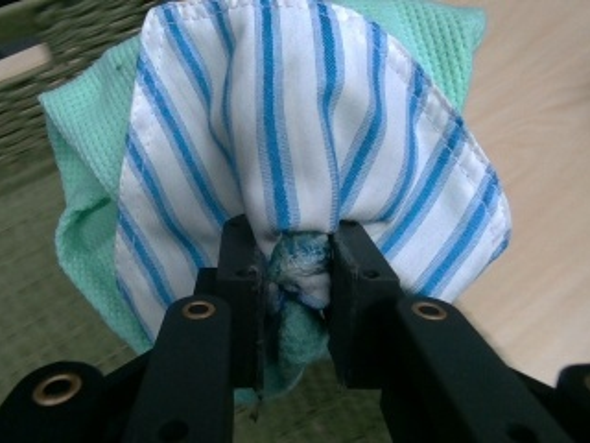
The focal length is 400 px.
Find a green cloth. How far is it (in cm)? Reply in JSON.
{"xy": [437, 30], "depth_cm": 12.3}
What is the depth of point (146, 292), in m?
0.121
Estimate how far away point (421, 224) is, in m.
0.106
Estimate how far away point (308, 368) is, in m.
0.264
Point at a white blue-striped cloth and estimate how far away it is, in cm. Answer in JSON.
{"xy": [299, 131], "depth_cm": 9.1}
